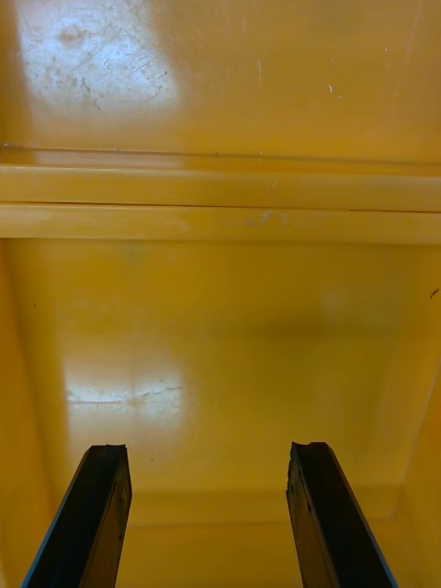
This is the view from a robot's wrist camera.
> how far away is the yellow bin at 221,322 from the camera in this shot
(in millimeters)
About 245 mm from the camera.
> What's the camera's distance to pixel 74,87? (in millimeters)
192 mm or so.
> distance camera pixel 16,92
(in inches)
Its depth is about 7.5 in.
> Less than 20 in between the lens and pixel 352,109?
yep
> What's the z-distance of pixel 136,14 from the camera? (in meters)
The camera is 0.182 m from pixel 136,14.
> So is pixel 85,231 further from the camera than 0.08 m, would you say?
yep
